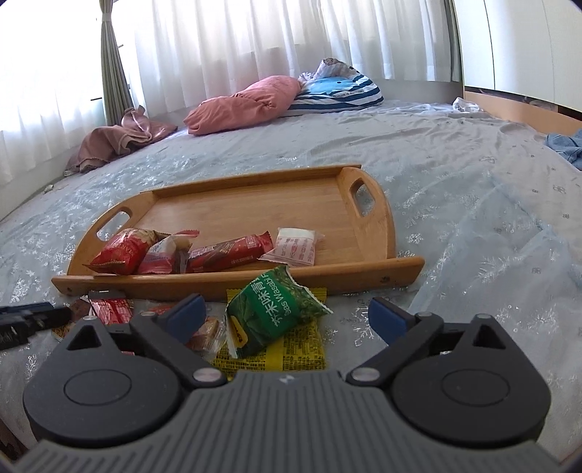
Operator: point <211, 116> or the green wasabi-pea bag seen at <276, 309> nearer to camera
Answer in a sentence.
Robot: The nearer to the camera, of point <211, 116> and the green wasabi-pea bag seen at <276, 309>, is the green wasabi-pea bag seen at <276, 309>.
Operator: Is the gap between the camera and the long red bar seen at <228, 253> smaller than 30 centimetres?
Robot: Yes.
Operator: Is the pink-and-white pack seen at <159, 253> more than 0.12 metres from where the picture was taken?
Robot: Yes.
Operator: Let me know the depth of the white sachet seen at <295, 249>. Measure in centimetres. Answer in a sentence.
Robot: Measured from the camera, the white sachet seen at <295, 249> is 22.7 centimetres away.
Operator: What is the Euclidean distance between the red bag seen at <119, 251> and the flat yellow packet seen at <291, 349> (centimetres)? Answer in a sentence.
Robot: From the red bag seen at <119, 251> to the flat yellow packet seen at <291, 349> it is 18.7 centimetres.
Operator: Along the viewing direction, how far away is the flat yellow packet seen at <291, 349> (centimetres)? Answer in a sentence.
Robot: The range from the camera to the flat yellow packet seen at <291, 349> is 14.6 centimetres.
